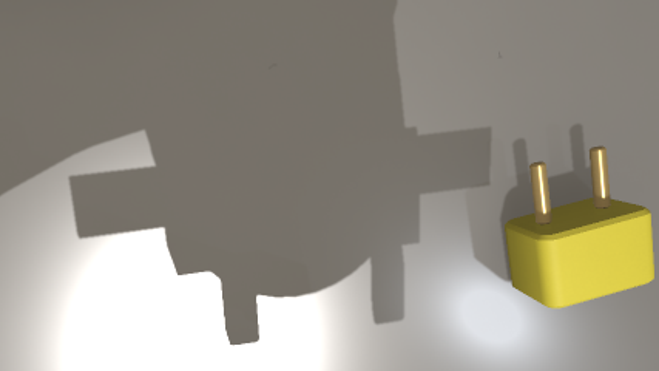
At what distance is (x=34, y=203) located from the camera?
0.463ft

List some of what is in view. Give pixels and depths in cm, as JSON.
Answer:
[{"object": "plug", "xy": [579, 243], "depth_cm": 15.4}]

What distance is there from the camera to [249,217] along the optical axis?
15.5 cm

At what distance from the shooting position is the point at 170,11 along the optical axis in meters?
0.143

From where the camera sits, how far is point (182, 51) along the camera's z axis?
0.145 m

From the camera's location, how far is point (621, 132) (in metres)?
0.179

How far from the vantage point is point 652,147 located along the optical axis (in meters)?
0.183
